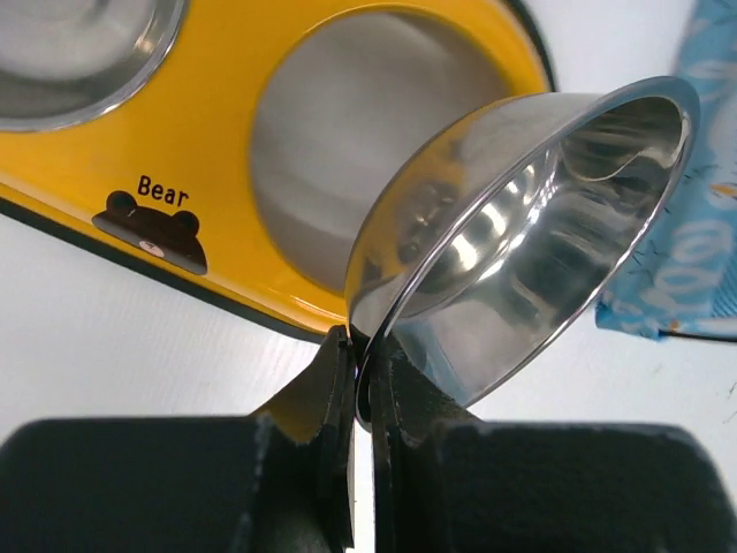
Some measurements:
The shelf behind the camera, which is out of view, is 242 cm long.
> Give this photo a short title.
Gripper lifting a metal bowl
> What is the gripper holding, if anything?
It is holding a shiny metal bowl by the rim.
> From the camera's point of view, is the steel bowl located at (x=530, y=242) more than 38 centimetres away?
No
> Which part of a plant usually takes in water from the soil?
The roots
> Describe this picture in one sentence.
A black gripper grasps a shiny metal bowl by its rim above a yellow holder with a bear picture on it, with a blue patterned item off to the right on a white surface.
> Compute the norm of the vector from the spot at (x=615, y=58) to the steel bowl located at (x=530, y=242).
13.8 centimetres
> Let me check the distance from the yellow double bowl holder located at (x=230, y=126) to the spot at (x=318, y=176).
6.3 centimetres
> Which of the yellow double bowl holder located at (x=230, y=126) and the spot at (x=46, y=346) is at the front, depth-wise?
The yellow double bowl holder located at (x=230, y=126)
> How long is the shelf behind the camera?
The shelf is 242 cm long.
